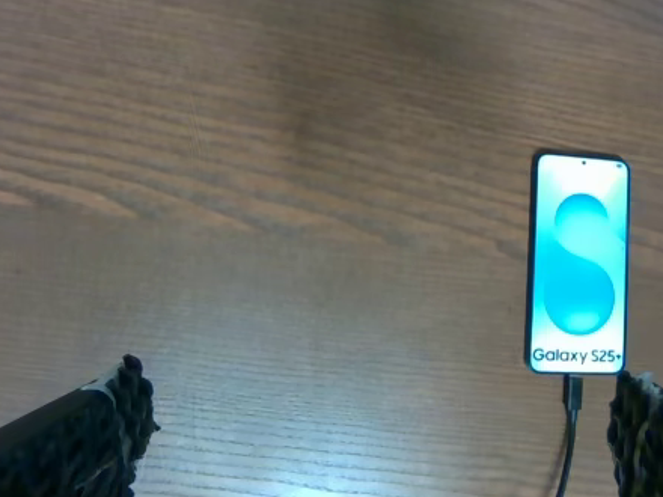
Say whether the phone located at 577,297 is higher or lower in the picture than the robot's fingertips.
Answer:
In the picture, the phone located at 577,297 appears higher than the robot's fingertips.
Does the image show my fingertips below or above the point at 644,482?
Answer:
The fingertips appear above the point at 644,482 in the image.
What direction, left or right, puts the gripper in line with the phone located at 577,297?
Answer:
Right, no doubt.
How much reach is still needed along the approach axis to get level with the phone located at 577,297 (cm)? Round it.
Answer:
Approximately 22 centimeters.
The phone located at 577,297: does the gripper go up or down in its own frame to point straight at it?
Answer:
Move the gripper down.
